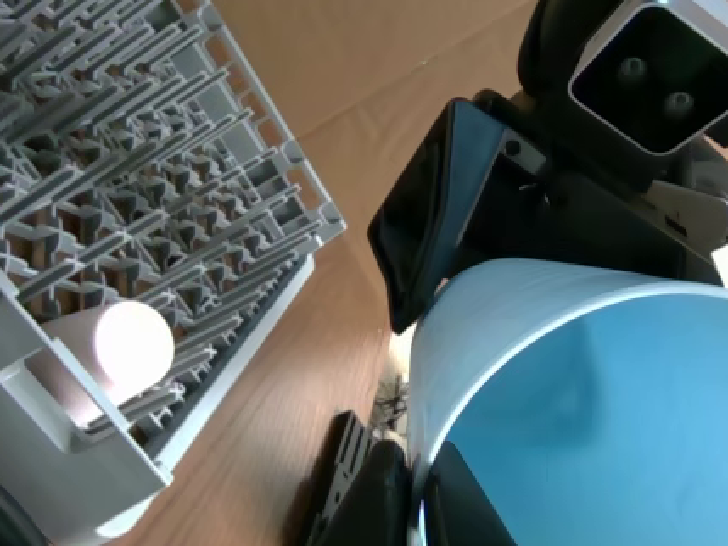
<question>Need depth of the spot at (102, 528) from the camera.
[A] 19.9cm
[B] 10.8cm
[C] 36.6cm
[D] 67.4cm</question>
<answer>[C] 36.6cm</answer>
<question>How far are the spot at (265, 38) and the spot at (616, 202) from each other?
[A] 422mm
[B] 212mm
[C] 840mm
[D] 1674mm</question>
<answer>[C] 840mm</answer>
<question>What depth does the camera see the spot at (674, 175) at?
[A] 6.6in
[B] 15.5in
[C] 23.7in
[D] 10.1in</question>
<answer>[D] 10.1in</answer>
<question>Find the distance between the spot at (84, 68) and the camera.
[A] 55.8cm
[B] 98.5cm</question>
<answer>[A] 55.8cm</answer>
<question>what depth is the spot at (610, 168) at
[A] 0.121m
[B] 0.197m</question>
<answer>[B] 0.197m</answer>
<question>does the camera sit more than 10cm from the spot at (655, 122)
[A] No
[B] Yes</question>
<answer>[B] Yes</answer>
